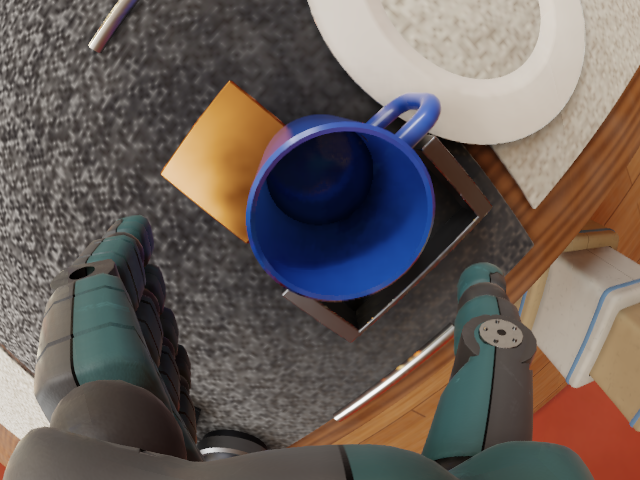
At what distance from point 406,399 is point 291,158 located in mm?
1540

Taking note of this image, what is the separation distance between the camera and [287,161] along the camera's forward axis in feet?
0.719

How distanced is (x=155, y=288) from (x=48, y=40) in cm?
25.2

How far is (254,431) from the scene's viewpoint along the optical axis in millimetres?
343

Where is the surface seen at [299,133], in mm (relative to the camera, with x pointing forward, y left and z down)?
(128, 8, -44)

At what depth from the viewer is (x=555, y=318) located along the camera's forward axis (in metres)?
0.605

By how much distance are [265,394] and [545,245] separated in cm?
33.6

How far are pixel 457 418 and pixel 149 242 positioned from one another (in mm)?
151

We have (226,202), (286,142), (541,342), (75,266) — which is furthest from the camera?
(541,342)

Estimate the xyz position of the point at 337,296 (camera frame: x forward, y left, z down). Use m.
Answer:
(0.164, -0.009, 0.029)

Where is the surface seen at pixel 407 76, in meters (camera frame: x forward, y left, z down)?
(0.205, -0.063, -0.117)

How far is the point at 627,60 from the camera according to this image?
19.6 cm

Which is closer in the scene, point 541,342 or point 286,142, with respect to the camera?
point 286,142

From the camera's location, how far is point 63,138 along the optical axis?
0.205 m

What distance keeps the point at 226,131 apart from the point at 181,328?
0.185 metres

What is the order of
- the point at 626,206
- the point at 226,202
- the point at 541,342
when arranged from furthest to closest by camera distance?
the point at 626,206
the point at 541,342
the point at 226,202

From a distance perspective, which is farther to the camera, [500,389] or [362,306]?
[362,306]

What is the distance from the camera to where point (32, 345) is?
0.940 feet

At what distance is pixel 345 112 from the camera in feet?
0.714

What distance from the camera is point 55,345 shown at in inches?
1.92

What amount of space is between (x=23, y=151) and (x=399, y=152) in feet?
1.063

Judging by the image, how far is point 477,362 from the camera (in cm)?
9.6

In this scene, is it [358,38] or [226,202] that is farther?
[226,202]
